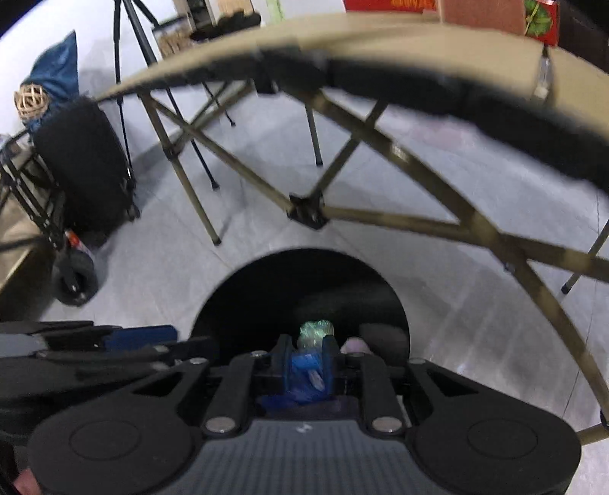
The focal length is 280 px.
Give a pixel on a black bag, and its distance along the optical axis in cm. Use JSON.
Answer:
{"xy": [83, 163], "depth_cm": 66.4}

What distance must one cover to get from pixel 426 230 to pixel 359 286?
0.432 feet

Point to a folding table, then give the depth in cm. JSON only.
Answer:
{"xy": [342, 41], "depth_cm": 6.7}

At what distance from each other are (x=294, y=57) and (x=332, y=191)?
29.98 inches

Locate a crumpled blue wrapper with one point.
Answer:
(304, 374)

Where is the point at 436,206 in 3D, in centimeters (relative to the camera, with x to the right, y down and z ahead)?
(35.4, -18.5, 69.4)

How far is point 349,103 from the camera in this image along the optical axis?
117.7 centimetres

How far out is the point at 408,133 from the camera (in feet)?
3.09

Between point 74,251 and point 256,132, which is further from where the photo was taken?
point 256,132

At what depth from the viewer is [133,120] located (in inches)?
40.29

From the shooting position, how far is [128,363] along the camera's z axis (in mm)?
102

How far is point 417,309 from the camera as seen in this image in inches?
21.20

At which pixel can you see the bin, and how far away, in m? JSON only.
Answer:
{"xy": [304, 281], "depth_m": 0.352}

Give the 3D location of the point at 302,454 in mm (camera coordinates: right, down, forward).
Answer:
(-1, 35, 47)

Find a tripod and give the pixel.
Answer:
(141, 35)

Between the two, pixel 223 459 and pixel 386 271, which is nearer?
pixel 223 459

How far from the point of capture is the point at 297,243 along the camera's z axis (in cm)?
70.0

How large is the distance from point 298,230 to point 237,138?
2.374 ft

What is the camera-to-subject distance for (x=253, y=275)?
32.6cm

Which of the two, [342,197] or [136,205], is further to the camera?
[136,205]

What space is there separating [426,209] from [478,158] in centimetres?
38.8

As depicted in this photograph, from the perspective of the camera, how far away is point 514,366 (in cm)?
42.0
